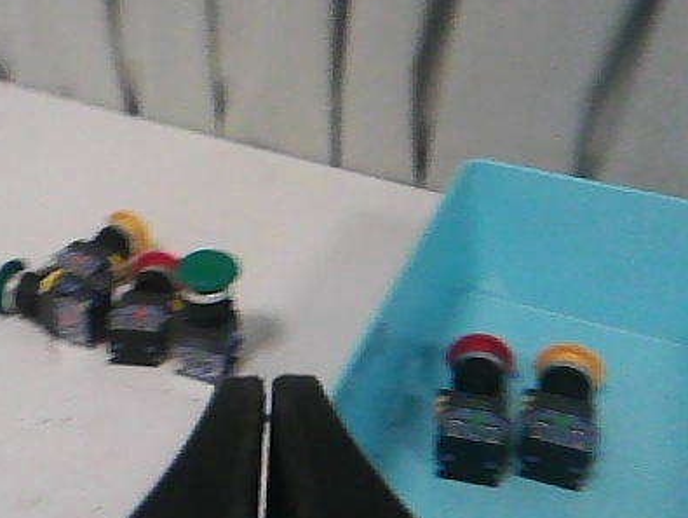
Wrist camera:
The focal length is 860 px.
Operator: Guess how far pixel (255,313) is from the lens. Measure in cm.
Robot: approx. 58.2 centimeters
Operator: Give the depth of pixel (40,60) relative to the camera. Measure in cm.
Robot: approx. 82.1 centimeters
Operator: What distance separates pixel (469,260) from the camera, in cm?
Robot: approx. 58.7 centimeters
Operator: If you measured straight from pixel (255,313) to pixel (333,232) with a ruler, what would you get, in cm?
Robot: approx. 11.4 centimeters
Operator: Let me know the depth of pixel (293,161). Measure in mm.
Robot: approx. 752 millimeters
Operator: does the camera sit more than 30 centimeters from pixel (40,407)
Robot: yes
